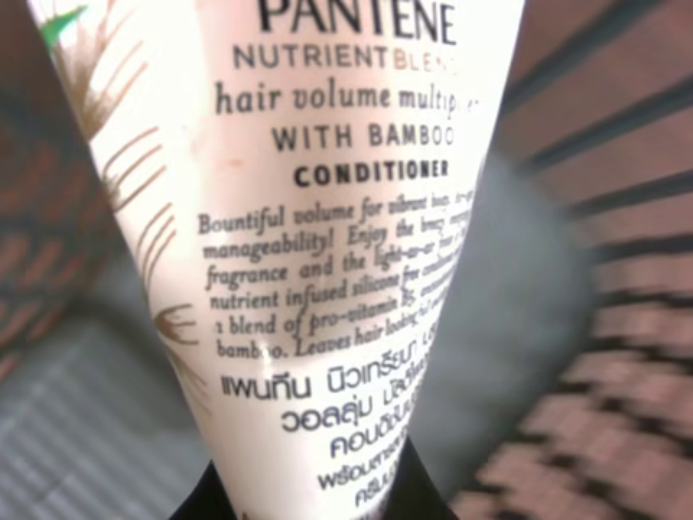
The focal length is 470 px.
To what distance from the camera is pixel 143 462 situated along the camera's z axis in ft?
0.85

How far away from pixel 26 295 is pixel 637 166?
266 mm

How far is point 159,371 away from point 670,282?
265mm

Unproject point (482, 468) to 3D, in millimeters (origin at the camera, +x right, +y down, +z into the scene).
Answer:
(74, 115, 264)

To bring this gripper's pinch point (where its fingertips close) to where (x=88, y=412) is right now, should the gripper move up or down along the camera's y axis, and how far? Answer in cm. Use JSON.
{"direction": "down", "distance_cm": 5.3}

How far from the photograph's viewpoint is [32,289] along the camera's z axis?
0.640 ft

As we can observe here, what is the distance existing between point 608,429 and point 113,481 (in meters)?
0.26

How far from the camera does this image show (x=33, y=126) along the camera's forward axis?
131 mm

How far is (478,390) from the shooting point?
0.911 ft

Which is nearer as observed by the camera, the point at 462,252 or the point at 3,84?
the point at 3,84

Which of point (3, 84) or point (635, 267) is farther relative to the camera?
point (635, 267)

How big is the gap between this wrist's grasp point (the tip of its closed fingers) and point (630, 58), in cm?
16.0

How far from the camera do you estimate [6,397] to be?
0.795 feet

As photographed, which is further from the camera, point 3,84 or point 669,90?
point 669,90

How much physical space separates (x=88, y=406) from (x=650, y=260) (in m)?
0.31

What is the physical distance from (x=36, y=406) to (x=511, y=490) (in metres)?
0.26

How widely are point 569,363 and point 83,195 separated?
26.0cm

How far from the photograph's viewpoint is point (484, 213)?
10.88 inches

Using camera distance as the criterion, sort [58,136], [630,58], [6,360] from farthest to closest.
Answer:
[6,360] → [630,58] → [58,136]

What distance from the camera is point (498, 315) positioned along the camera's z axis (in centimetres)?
27.8

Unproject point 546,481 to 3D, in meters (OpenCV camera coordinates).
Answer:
(0.094, 0.104, 0.228)

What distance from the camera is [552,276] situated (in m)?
0.28

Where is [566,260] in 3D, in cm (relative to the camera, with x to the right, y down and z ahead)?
(12.4, 0.0, 27.7)

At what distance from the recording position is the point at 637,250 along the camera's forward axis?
0.809 ft

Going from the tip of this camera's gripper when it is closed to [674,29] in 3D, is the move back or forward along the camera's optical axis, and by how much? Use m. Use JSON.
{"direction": "forward", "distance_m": 0.050}

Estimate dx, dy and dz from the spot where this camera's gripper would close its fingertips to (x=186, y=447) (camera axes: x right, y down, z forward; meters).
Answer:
(-0.082, 0.074, 0.167)

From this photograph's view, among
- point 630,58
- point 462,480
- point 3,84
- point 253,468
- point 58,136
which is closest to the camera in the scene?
point 253,468
